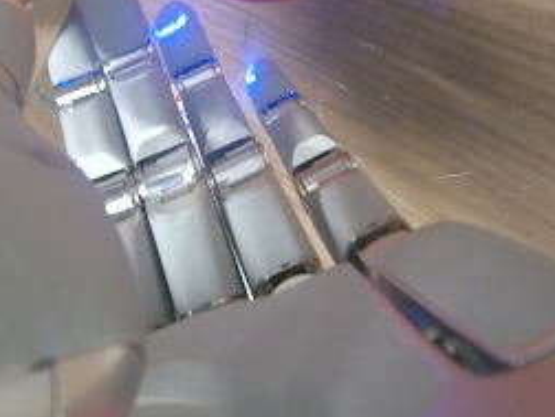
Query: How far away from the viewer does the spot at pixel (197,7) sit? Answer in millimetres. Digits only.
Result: 291
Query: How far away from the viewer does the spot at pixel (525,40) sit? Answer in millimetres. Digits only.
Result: 186
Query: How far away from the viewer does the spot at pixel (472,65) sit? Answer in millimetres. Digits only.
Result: 201
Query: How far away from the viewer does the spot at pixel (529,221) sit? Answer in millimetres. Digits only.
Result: 214
